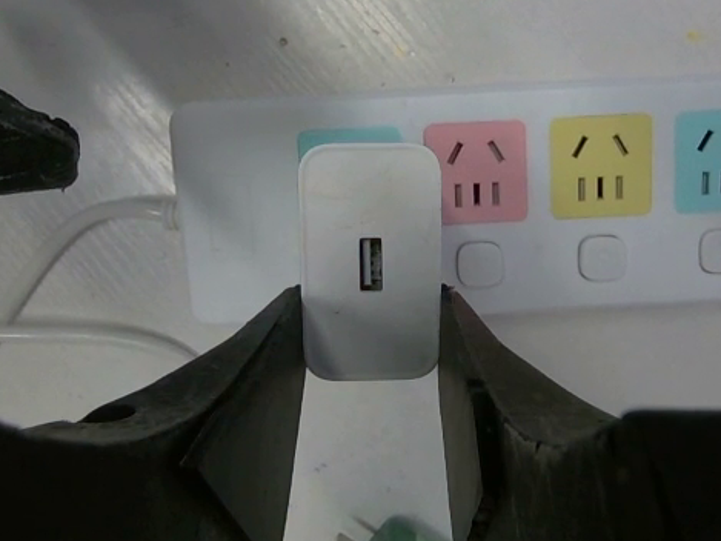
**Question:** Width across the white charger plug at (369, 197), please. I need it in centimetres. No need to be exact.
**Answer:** I'd put it at 3cm.

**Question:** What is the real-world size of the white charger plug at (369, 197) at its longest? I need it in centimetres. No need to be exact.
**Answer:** Probably 5cm.

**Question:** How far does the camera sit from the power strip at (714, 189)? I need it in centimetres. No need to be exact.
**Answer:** Somewhere near 20cm.

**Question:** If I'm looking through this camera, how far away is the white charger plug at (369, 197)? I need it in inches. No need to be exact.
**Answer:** Approximately 5in.

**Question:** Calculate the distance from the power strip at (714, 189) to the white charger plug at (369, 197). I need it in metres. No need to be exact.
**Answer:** The distance is about 0.13m.

